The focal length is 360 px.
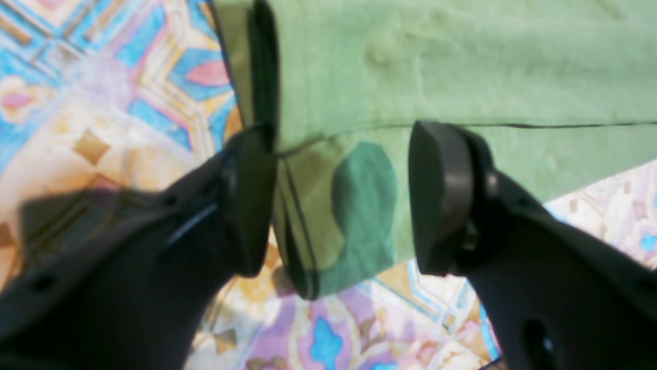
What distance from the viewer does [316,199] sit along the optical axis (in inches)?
5.11

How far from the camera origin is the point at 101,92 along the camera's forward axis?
0.366ft

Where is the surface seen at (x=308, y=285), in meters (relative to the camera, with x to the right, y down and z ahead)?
(-0.007, 0.035, 0.129)

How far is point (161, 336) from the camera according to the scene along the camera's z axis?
77mm

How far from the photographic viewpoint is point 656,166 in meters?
0.22

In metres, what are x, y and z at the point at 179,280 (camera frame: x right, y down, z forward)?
(-0.032, 0.020, 0.081)

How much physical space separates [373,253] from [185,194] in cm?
8.0

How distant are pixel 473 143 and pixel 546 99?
0.388 ft

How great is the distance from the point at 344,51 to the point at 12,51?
0.316 feet

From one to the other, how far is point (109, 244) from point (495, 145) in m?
0.16

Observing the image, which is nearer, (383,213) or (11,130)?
(11,130)

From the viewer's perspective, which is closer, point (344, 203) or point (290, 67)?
point (290, 67)

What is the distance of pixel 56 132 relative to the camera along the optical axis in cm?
10.9

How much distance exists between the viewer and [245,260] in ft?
0.31

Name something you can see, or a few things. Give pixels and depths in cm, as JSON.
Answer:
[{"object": "t-shirt", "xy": [486, 60], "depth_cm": 15.2}, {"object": "table", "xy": [26, 60], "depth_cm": 10.5}]

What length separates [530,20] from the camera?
6.27 inches

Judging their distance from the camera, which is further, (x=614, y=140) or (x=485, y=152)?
(x=614, y=140)

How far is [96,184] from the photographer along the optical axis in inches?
4.46
